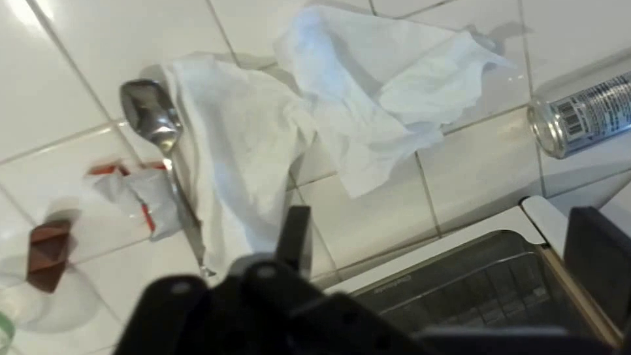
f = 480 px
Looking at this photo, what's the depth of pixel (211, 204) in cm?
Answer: 42.3
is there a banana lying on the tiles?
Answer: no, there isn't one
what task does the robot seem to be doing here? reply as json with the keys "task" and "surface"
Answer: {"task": "tidying up scattered items", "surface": "white tiles"}
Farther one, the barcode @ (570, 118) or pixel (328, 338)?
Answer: barcode @ (570, 118)
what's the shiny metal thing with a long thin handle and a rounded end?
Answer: a spoon
